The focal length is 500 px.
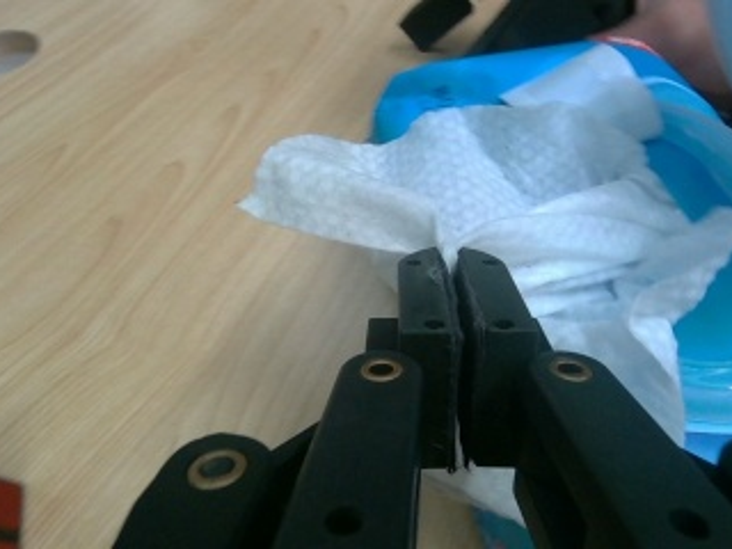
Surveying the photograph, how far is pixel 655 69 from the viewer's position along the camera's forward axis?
16.3 centimetres

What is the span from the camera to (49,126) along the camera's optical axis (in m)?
0.28

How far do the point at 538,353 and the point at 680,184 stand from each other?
0.11m

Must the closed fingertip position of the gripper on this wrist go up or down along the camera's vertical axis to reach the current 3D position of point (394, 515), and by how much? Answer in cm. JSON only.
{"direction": "down", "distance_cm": 1.7}

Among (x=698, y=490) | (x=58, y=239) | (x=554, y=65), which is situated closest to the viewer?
(x=698, y=490)

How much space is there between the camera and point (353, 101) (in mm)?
279

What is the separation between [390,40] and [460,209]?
0.775 ft

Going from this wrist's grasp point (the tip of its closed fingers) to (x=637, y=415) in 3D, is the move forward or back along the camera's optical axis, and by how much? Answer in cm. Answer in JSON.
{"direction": "back", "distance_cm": 5.3}

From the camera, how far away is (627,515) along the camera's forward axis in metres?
0.04

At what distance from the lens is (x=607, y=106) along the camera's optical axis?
0.501 feet

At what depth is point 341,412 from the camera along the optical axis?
6.3 centimetres

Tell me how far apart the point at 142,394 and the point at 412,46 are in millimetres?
247

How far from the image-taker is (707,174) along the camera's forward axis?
144 mm

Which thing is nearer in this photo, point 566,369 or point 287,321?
point 566,369

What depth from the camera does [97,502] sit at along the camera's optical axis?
172 mm

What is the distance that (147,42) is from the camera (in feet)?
1.05

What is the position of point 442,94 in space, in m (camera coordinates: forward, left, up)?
(0.173, -0.027, 0.064)

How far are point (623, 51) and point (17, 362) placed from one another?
0.26m

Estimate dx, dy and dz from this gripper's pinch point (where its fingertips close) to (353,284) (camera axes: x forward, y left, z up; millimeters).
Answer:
(102, 23, 2)

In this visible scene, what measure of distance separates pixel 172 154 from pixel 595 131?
0.683 ft

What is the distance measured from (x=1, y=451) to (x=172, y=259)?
0.09m

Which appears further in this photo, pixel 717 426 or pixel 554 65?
pixel 554 65

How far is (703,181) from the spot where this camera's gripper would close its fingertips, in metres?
0.10

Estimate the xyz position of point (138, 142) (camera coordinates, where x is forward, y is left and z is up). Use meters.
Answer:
(0.269, 0.120, 0.070)

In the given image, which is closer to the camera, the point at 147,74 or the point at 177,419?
the point at 177,419

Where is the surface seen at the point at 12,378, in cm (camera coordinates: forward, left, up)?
(19.9, 13.6, -4.0)

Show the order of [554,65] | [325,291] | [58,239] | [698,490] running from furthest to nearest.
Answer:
[58,239] → [325,291] → [554,65] → [698,490]
